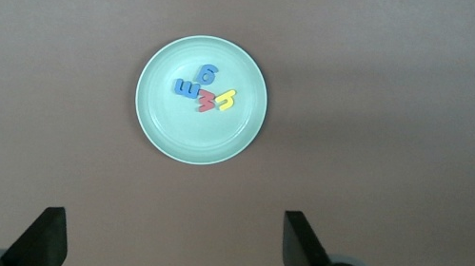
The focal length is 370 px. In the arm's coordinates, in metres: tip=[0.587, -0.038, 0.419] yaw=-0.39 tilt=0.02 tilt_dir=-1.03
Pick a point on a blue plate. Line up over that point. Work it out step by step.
Blue plate: at (197, 135)
Spot straight below the gripper: (187, 101)
Gap right in the picture: about 0.014 m
Gap up in the picture: about -0.054 m
Picture right, in the arm's axes = (cos(yaw), sin(yaw)) = (cos(-0.39), sin(-0.39)) = (0.925, -0.380)
Picture up, in the arm's axes = (-sin(yaw), cos(yaw)) = (0.380, 0.925)
Move = gap right * picture right + gap up * picture up = 0.014 * (0.925, -0.380) + (-0.054) * (0.380, 0.925) = (-0.008, -0.055) m
New position = tip + move = (0.587, -0.038) + (-0.008, -0.055) = (0.579, -0.093) m
Distance to move = sqrt((-0.008)^2 + (-0.055)^2) = 0.056 m
Lined up to begin with (within 0.02 m)? 0.056 >= 0.02, so no
